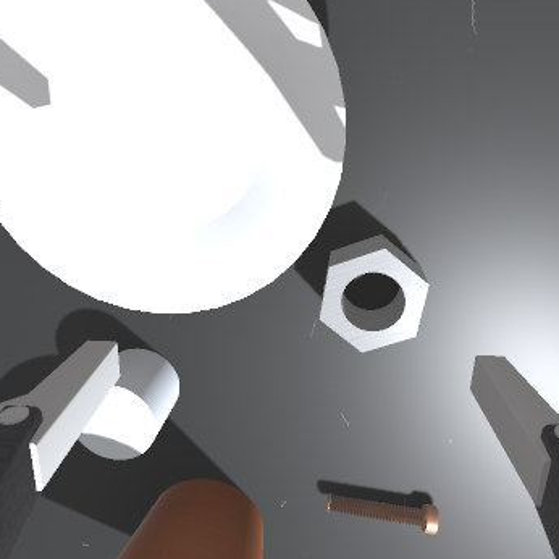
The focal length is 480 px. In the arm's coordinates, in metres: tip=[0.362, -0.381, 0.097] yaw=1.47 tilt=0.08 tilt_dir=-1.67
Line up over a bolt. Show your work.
Bolt: pixel (386, 511)
Spot straight below the gripper: (317, 255)
Error right in the picture: about 0.040 m
Error up in the picture: about -0.124 m
Picture right, in the arm's axes = (cos(yaw), sin(yaw)) = (cos(1.47), sin(1.47)) = (0.101, 0.995)
Picture up, in the arm's axes = (-sin(yaw), cos(yaw)) = (-0.995, 0.101)
Move = error right * picture right + error up * picture up = 0.040 * (0.101, 0.995) + (-0.124) * (-0.995, 0.101) = (0.127, 0.027) m
Goal = tip + move = (0.362, -0.381) + (0.127, 0.027) = (0.489, -0.354) m
Distance to move = sqrt(0.127^2 + 0.027^2) = 0.130 m
Lined up to begin with (within 0.02 m)? 0.130 >= 0.02, so no
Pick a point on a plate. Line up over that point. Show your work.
Plate: pixel (151, 105)
Spot straight below the gripper: (317, 255)
Error right in the picture: about -0.067 m
Error up in the picture: about 0.058 m
Picture right, in the arm's axes = (cos(yaw), sin(yaw)) = (cos(1.47), sin(1.47)) = (0.101, 0.995)
Picture up, in the arm's axes = (-sin(yaw), cos(yaw)) = (-0.995, 0.101)
Move = error right * picture right + error up * picture up = -0.067 * (0.101, 0.995) + 0.058 * (-0.995, 0.101) = (-0.064, -0.061) m
Goal = tip + move = (0.362, -0.381) + (-0.064, -0.061) = (0.298, -0.442) m
Distance to move = sqrt((-0.064)^2 + (-0.061)^2) = 0.088 m
Lined up to begin with (within 0.02 m)? 0.088 >= 0.02, so no
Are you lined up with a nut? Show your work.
Nut: pixel (377, 320)
Spot straight below the gripper: (317, 255)
Error right in the picture: about 0.026 m
Error up in the picture: about -0.022 m
Picture right, in the arm's axes = (cos(yaw), sin(yaw)) = (cos(1.47), sin(1.47)) = (0.101, 0.995)
Picture up, in the arm's axes = (-sin(yaw), cos(yaw)) = (-0.995, 0.101)
Move = error right * picture right + error up * picture up = 0.026 * (0.101, 0.995) + (-0.022) * (-0.995, 0.101) = (0.025, 0.024) m
Goal = tip + move = (0.362, -0.381) + (0.025, 0.024) = (0.387, -0.357) m
Distance to move = sqrt(0.025^2 + 0.024^2) = 0.035 m
Lined up (within 0.02 m)? 0.035 >= 0.02, so no
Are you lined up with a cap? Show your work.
Cap: pixel (133, 406)
Spot straight below the gripper: (317, 255)
Error right in the picture: about -0.071 m
Error up in the picture: about -0.059 m
Picture right, in the arm's axes = (cos(yaw), sin(yaw)) = (cos(1.47), sin(1.47)) = (0.101, 0.995)
Picture up, in the arm's axes = (-sin(yaw), cos(yaw)) = (-0.995, 0.101)
Move = error right * picture right + error up * picture up = -0.071 * (0.101, 0.995) + (-0.059) * (-0.995, 0.101) = (0.052, -0.077) m
Goal = tip + move = (0.362, -0.381) + (0.052, -0.077) = (0.414, -0.458) m
Distance to move = sqrt(0.052^2 + (-0.077)^2) = 0.093 m
Lined up (within 0.02 m)? 0.093 >= 0.02, so no
